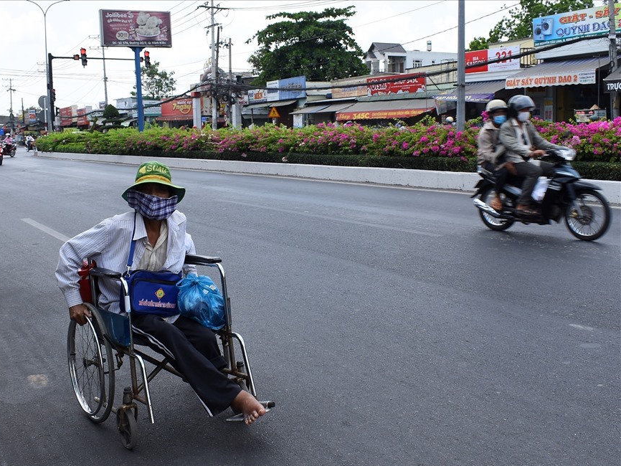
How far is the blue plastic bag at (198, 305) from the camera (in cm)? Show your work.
Opposite edges: (205, 275), (205, 327)
Actual size ≈ 26.8 cm
Size in pixels = 327 - 275 = 52 px
Focal length ≈ 700 px
Distance from the camera = focal length · actual size / size in pixels = 700 · 26.8 / 52 = 360.8 cm
